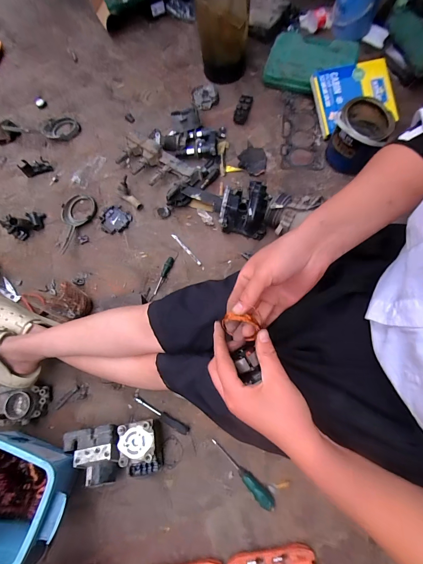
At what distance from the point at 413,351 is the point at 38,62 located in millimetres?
1530

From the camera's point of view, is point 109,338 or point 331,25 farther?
point 331,25

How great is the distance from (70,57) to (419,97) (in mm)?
1276

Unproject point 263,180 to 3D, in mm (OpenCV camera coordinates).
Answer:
(169, -335, 944)

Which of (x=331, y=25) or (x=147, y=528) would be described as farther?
(x=331, y=25)

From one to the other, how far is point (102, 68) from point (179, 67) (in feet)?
0.968

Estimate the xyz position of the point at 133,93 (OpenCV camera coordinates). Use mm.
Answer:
(-286, -696, 1058)

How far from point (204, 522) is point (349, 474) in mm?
565

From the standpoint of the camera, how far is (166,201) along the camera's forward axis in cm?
90.6

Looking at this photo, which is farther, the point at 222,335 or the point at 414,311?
the point at 222,335

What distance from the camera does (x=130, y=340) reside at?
0.582m

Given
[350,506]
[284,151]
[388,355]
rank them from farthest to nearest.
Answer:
1. [284,151]
2. [388,355]
3. [350,506]

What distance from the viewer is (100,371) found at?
2.134ft

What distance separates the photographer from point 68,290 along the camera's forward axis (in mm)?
771

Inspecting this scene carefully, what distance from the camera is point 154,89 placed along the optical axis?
3.498 feet

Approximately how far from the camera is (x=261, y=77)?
1030mm

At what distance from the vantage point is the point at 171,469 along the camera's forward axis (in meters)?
0.696

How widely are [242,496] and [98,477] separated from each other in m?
0.334

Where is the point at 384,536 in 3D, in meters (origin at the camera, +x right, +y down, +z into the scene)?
(0.156, 0.229, 0.258)

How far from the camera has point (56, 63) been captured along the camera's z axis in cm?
110.4

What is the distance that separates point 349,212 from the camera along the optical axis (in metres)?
0.310

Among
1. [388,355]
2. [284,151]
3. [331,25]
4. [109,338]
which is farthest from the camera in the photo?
[331,25]

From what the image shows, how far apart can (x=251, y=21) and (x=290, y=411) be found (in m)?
1.362
